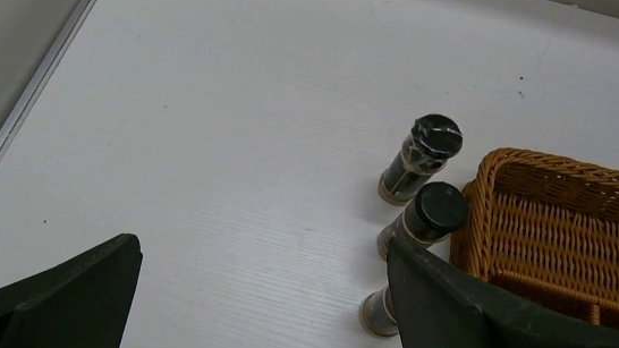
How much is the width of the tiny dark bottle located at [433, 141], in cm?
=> It's about 3.6 cm across.
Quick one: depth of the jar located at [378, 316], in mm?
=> Roughly 359 mm.
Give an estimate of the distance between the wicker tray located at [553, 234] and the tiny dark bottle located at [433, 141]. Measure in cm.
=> I'd say 18.9 cm.
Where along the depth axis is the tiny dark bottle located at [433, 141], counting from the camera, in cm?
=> That's 35.0 cm.
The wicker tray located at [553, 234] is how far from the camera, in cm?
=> It's roughly 43.4 cm from the lens.
